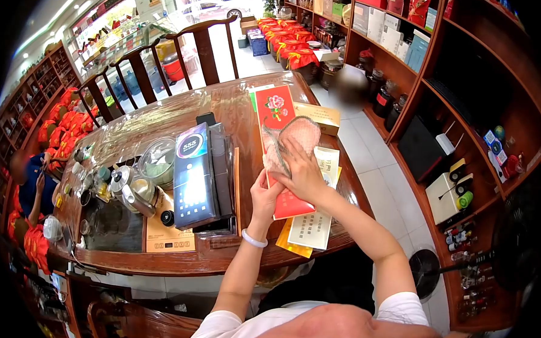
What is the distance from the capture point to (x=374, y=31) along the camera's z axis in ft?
3.365

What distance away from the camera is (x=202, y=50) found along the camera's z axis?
3.311ft

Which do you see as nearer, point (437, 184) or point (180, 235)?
point (180, 235)

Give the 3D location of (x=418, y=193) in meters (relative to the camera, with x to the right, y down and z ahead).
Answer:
(1.106, 0.188, 1.057)

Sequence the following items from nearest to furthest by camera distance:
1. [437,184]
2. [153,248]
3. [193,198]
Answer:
[193,198] < [153,248] < [437,184]

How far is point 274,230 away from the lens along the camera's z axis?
460 mm

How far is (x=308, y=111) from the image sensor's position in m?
0.615

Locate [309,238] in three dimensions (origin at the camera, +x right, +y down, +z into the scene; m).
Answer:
(0.083, 0.150, 0.377)

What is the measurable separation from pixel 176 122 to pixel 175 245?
50.8 centimetres

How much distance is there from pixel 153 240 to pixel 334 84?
189.9cm

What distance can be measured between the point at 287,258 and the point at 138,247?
47.9 centimetres

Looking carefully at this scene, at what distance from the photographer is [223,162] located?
0.454 metres

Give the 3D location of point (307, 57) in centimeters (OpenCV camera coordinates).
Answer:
(35.8, -109.2, 155.3)

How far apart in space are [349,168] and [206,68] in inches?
43.75

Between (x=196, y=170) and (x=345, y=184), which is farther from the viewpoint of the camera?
(x=345, y=184)

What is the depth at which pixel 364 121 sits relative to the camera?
4.996ft

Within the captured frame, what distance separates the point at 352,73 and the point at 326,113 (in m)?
1.272

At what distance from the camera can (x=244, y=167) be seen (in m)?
0.566

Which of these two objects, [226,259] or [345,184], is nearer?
[226,259]

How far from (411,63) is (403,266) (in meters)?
1.285

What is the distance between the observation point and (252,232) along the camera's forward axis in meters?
0.380

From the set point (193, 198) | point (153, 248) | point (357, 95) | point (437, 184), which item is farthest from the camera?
point (357, 95)

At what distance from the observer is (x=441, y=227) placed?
2.836ft
